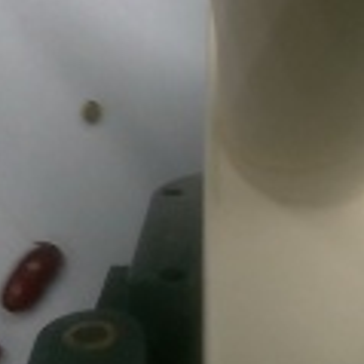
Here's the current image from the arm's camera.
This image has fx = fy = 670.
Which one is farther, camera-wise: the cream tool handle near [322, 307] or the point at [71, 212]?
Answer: The farther one is the point at [71, 212].
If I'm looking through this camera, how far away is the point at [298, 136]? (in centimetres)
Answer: Approximately 8 cm.
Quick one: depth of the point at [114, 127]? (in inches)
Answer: It's 7 in away.
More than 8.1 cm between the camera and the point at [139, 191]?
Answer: yep
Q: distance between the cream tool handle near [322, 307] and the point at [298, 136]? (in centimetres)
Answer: Looks like 2 cm.
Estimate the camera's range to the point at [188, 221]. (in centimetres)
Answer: 9 cm or so.
